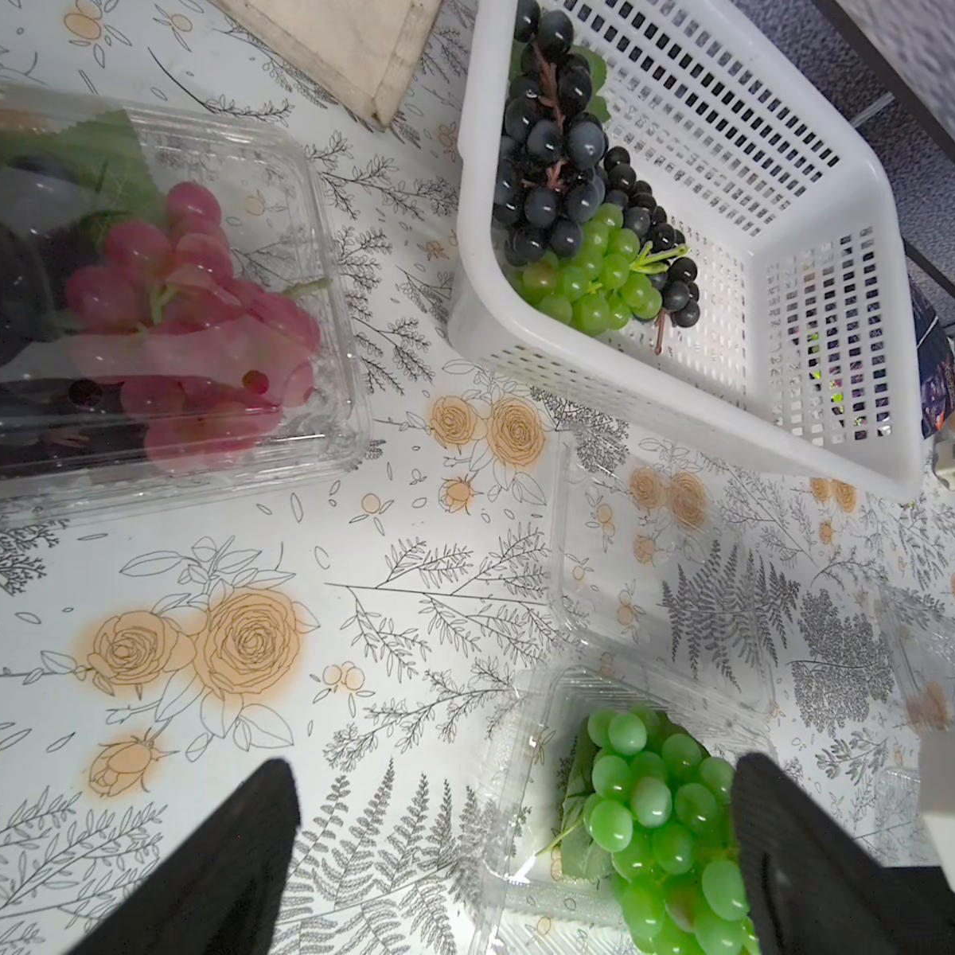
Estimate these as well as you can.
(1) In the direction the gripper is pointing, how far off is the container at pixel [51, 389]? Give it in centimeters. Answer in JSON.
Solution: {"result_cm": 9.7}
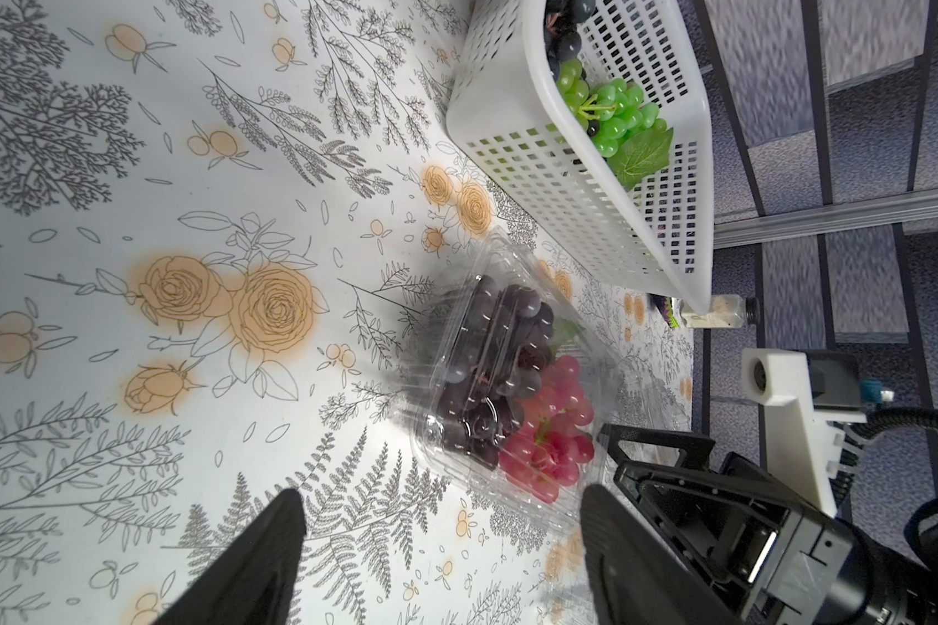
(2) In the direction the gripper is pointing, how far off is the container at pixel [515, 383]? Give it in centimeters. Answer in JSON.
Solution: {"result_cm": 11.3}
